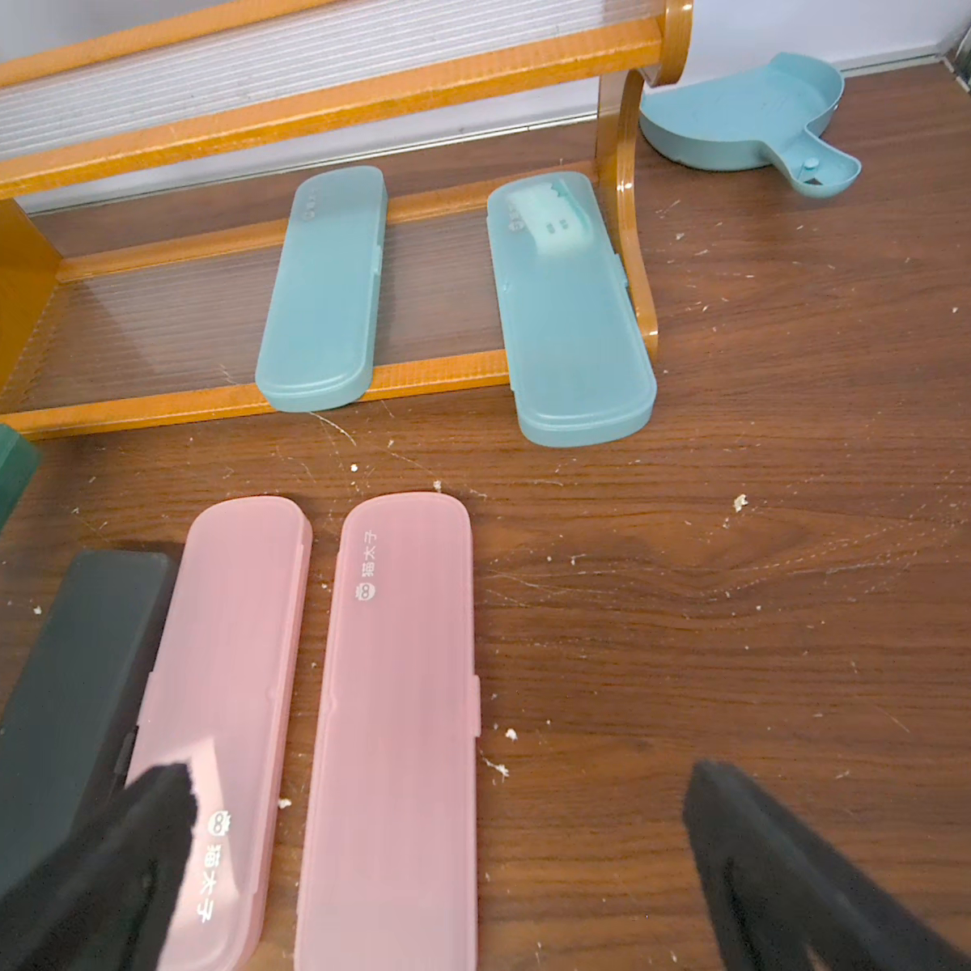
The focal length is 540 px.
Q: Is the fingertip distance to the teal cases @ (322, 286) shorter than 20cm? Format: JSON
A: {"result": false}
